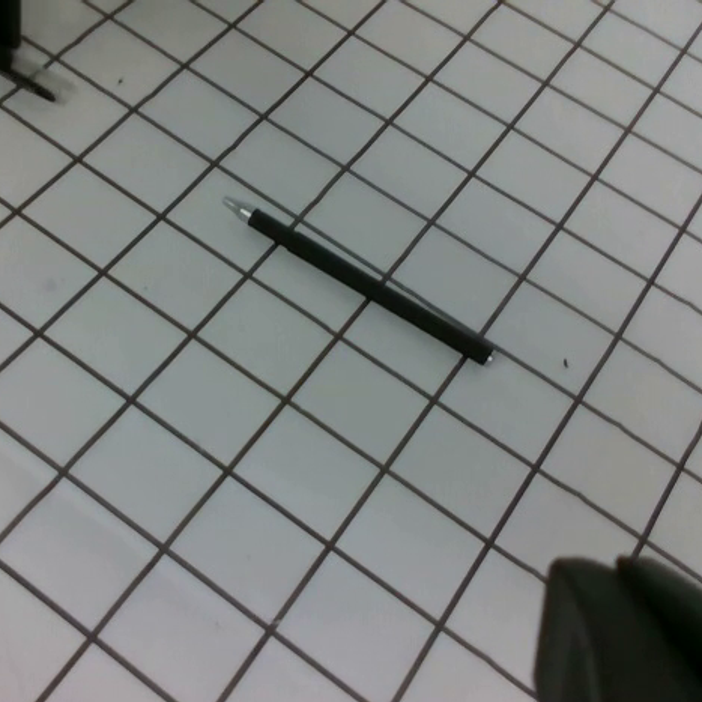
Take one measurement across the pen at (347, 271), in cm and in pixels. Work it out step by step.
Actual size ≈ 14.1 cm
Opposite edges: (224, 199), (491, 356)
Apparent size = √((491 − 224)² + (356 − 199)²) = 310 px
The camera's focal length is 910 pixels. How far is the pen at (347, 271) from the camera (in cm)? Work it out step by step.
Distance = focal length × actual size ÷ apparent size = 910 × 14.1 ÷ 310 = 41.4 cm
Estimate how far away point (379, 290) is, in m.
0.41
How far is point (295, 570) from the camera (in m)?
0.35
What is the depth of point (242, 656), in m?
0.34
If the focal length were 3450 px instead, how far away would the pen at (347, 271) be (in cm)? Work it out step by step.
Distance = focal length × actual size ÷ apparent size = 3450 × 14.1 ÷ 310 = 156.9 cm
